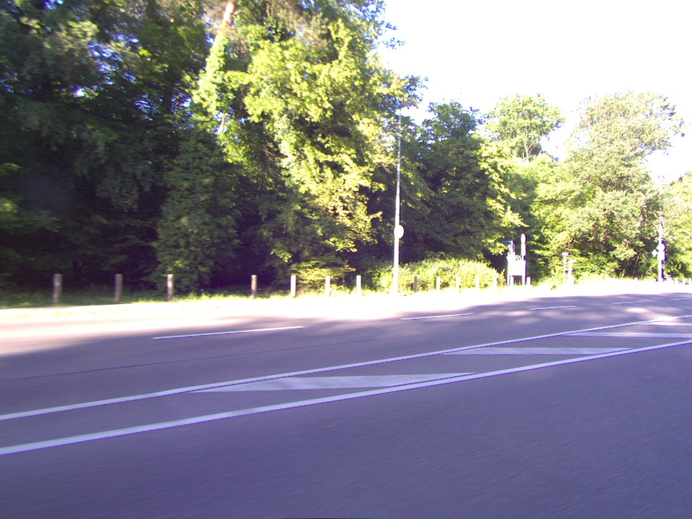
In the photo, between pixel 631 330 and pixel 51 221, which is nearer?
pixel 631 330

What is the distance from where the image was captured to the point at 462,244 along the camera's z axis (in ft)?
96.6

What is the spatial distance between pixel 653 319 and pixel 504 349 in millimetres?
7769

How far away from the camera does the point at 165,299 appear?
14437 millimetres

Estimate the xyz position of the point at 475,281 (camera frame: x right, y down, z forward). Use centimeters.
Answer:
(776, 129, 2591)

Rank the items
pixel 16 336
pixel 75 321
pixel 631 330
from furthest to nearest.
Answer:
pixel 631 330, pixel 75 321, pixel 16 336

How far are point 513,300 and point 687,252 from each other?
35.8 m

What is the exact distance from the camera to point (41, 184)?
16.9 meters

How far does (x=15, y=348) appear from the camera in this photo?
6137mm

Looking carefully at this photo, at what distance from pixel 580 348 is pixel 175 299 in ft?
39.9

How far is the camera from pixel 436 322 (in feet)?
33.6

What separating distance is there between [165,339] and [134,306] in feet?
16.6

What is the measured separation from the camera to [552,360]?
679cm

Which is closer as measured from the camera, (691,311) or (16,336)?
(16,336)

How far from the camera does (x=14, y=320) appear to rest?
8.27 metres

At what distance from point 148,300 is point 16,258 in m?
5.21

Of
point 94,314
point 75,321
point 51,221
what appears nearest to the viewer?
point 75,321

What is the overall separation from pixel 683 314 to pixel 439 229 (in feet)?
54.1

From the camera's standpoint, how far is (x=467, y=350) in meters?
7.39

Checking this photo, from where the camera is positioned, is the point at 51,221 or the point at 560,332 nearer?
the point at 560,332

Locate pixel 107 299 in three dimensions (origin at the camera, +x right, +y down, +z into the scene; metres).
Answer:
(-7.78, 1.24, 13.52)

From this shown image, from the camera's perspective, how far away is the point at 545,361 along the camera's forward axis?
6714 millimetres

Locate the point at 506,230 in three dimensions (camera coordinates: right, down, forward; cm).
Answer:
(1185, -209, 3217)
